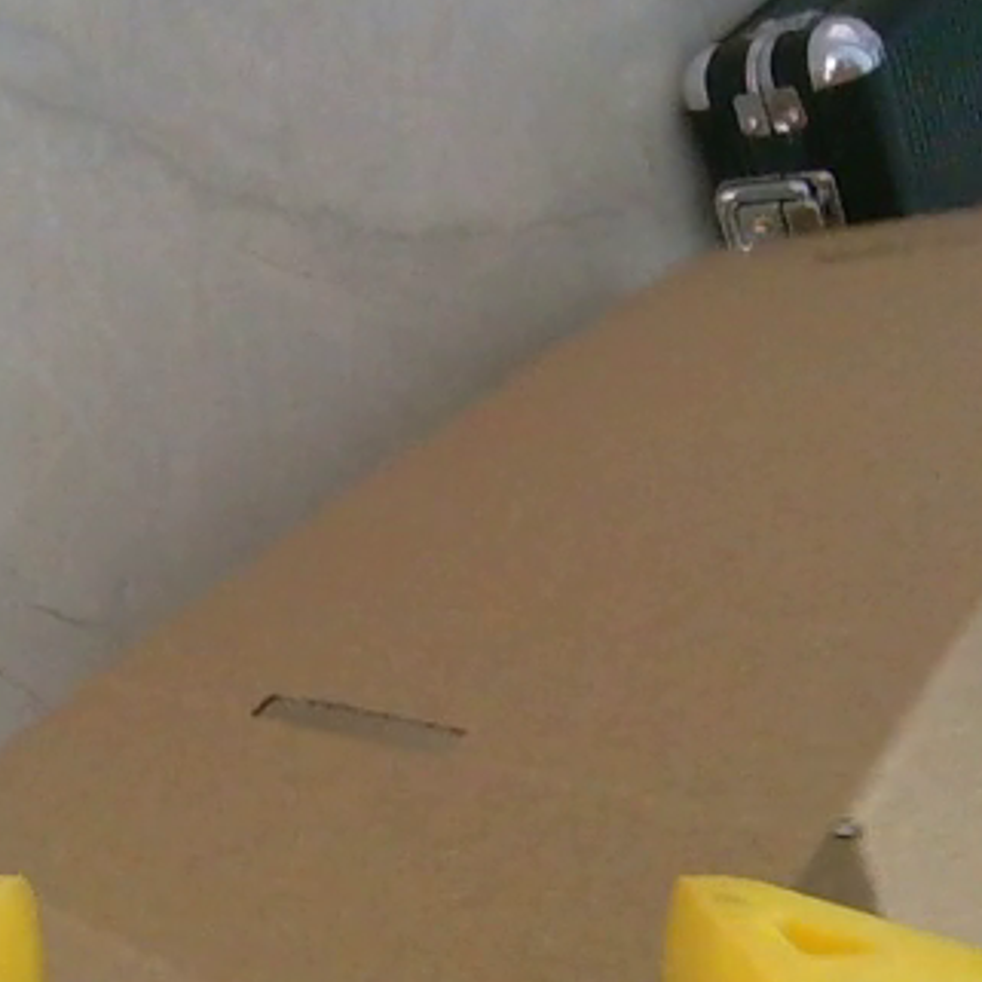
Question: Between the black case seen at 949,62 and the image centre, which has the larger pixel x-coordinate, the object or the centre?
A) the object
B) the centre
Answer: A) the object

Question: Which vertical edge of the picture, right or left, is nearest to the cardboard seen at 744,598?
A) left
B) right
Answer: B) right

Question: With pixel x increasing to the right, is the image centre's x minus the cardboard seen at 744,598's x-coordinate positive or negative?
A) positive
B) negative
Answer: B) negative

